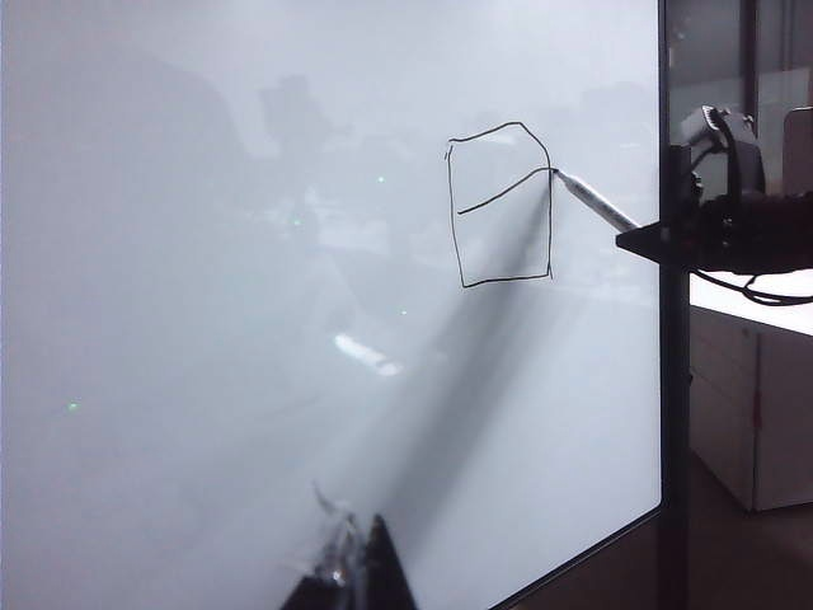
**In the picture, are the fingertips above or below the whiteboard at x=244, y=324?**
below

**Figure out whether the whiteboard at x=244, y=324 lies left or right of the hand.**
left

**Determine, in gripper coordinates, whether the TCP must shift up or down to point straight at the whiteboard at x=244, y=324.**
down

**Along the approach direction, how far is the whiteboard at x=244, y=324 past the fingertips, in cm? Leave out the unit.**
32.0

